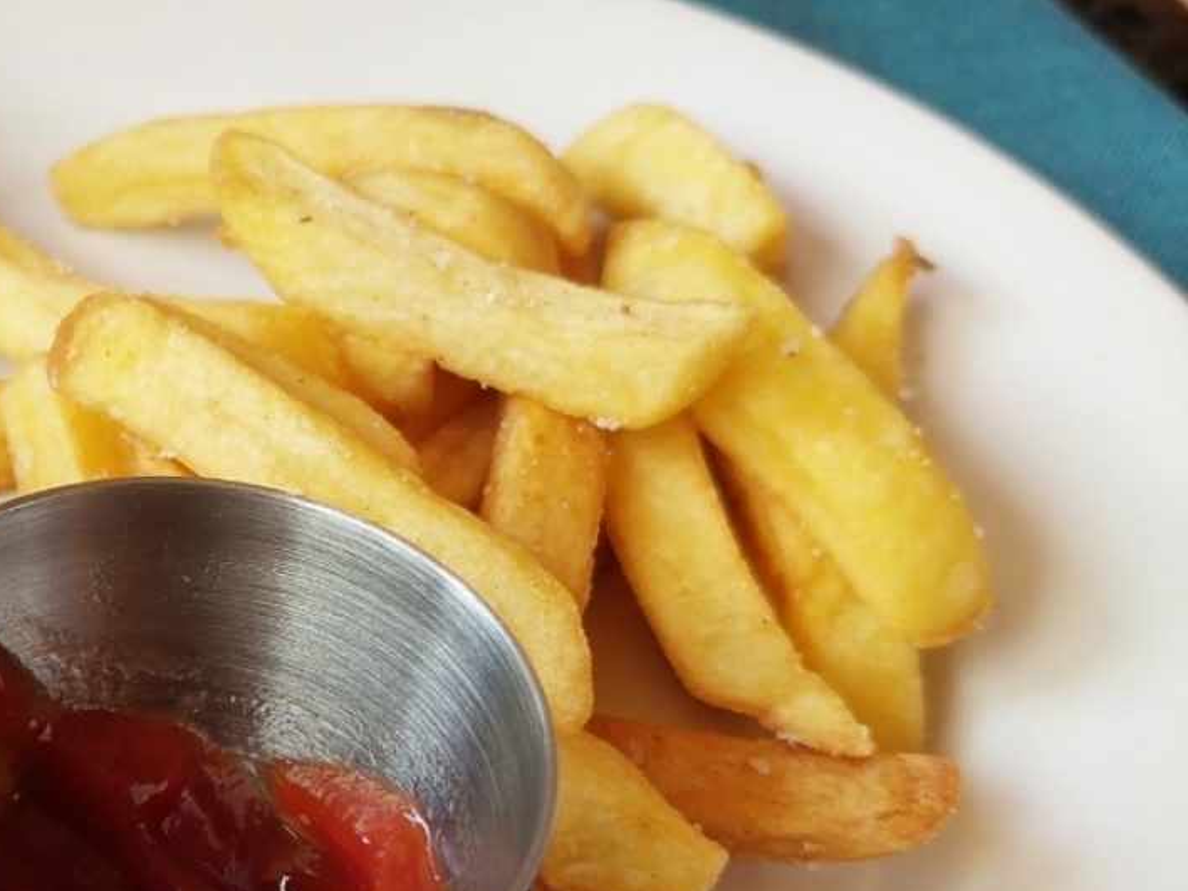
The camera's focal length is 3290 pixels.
- I'm wondering how far the stainless steel cup located at (257, 687) is from the thick cut fry located at (306, 462). No need to be exact. Spell it out.
- Two centimetres
- Tell me if the stainless steel cup located at (257, 687) is nearer to the camera than 20 centimetres. Yes or no?
- No
- what is distance of the red ketchup located at (160, 868) to the camera
No need to be exact. Spell it out.
- Twenty-seven centimetres
- How far does the camera sit from the spot at (177, 386)? No need to be exact. Spell it out.
- Twenty-nine centimetres
- Compute the depth of the thick cut fry located at (306, 462) in camera coordinates. No need to be exact. Spell it out.
- Twenty-nine centimetres
- What depth would a depth sensor at the camera report for the spot at (336, 539)? No need to be exact. Spell it out.
- Twenty-eight centimetres
